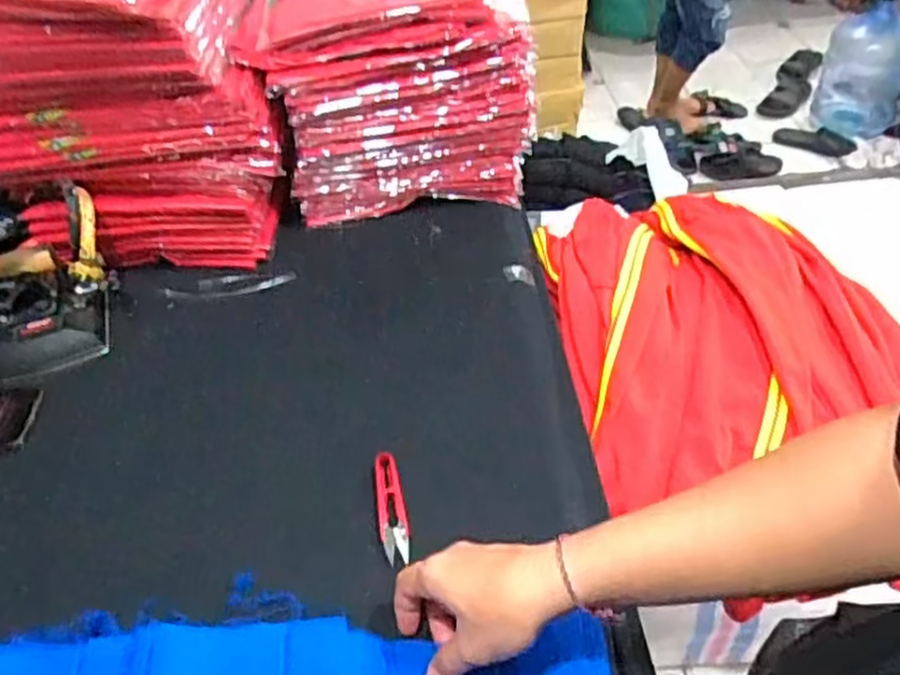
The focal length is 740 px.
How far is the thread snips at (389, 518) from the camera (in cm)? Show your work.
Edges: (381, 452), (400, 570)
Actual span ~ 10.4 cm
Span in pixels = sqrt((400 - 381)**2 + (570 - 452)**2) = 120 px
Distance = focal length * actual span / span in pixels = 740 * 10.4 / 120 = 64.1 cm
